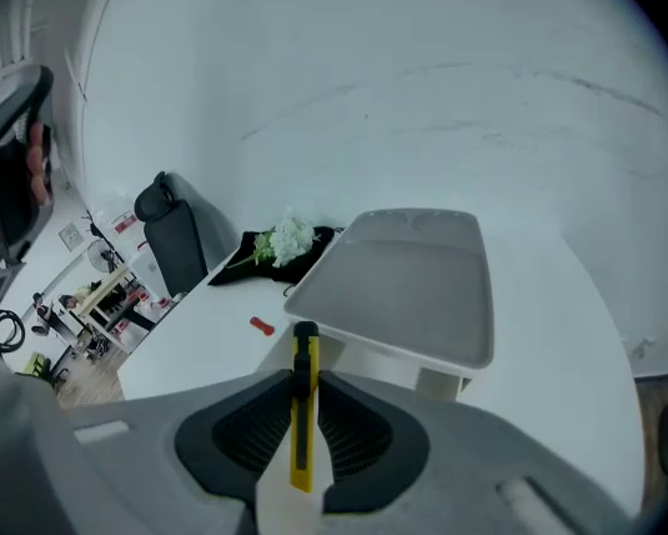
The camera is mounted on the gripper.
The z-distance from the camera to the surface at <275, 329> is 29 cm.
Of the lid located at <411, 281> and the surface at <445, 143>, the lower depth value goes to the lid located at <411, 281>.
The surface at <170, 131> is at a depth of 44 cm.
